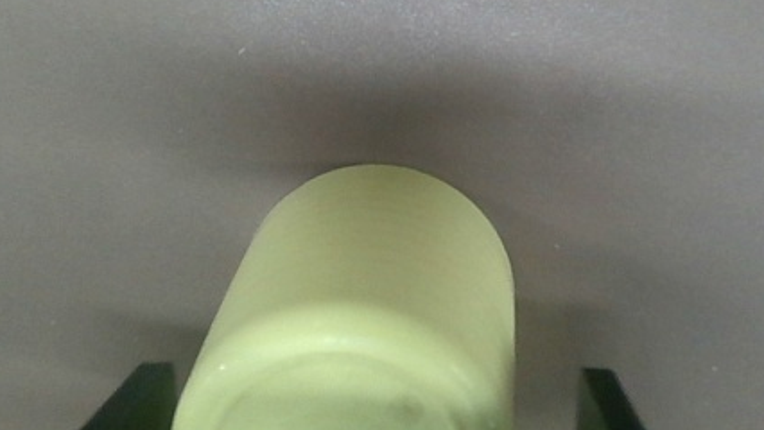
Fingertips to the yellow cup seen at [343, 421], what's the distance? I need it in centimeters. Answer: 6 centimeters
